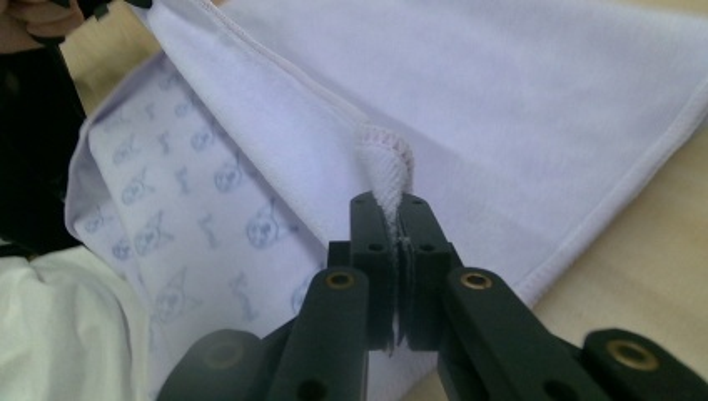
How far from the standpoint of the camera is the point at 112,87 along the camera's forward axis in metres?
0.368

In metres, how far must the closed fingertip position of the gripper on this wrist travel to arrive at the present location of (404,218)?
0.023

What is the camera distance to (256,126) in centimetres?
19.3

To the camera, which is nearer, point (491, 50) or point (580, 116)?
point (580, 116)

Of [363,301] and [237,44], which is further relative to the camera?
[237,44]

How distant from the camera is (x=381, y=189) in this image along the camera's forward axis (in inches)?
4.16

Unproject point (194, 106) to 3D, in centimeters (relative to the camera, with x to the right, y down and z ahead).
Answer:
(-11.6, -6.9, 26.4)

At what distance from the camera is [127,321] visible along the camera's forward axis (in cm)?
24.9

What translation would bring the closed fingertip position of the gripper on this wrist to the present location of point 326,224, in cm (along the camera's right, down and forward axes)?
(-1.9, 0.3, 2.7)

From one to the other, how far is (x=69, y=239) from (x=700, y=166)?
61.3 centimetres

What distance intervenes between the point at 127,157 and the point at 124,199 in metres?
0.037

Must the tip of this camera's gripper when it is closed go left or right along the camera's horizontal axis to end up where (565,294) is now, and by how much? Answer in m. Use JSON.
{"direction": "right", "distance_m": 0.071}

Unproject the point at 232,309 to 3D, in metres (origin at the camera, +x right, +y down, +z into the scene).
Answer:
(-0.058, 0.053, 0.174)

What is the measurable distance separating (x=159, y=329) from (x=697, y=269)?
0.757 feet

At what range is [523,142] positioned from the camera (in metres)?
0.178

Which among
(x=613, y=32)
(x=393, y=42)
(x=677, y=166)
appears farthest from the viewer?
(x=393, y=42)

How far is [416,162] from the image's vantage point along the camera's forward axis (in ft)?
0.638

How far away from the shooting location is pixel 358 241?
0.082 metres

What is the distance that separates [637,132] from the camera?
15.9 centimetres

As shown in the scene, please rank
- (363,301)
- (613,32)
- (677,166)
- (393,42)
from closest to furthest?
(363,301)
(677,166)
(613,32)
(393,42)

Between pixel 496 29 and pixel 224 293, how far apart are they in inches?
8.62

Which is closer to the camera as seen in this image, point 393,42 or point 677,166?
point 677,166

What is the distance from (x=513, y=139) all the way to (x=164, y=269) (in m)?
0.199

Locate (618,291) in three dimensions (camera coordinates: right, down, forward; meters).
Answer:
(0.096, 0.033, 0.131)

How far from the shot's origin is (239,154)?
0.741 feet

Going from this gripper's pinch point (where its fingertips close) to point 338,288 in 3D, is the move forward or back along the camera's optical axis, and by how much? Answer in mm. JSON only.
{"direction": "back", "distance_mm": 45}

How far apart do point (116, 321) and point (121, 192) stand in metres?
0.089
